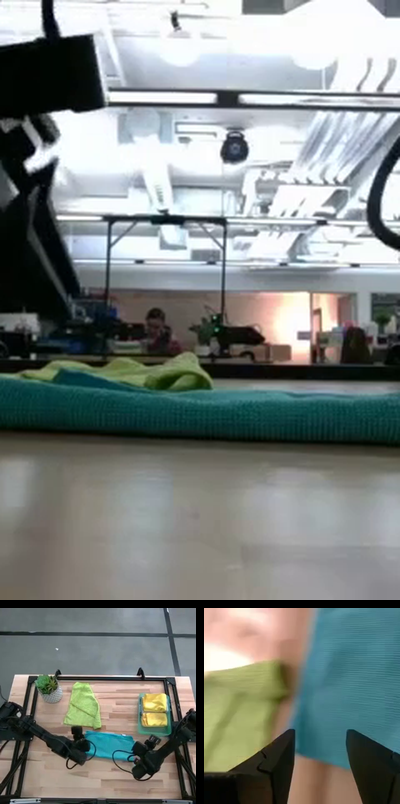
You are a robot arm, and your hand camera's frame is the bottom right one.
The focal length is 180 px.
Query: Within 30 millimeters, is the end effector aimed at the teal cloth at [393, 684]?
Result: nope
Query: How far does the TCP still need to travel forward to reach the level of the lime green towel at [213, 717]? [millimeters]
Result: roughly 146 millimeters
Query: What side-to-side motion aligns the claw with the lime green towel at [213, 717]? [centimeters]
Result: left 15.1 centimeters
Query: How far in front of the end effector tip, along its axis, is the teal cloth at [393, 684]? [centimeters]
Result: roughly 4.8 centimeters
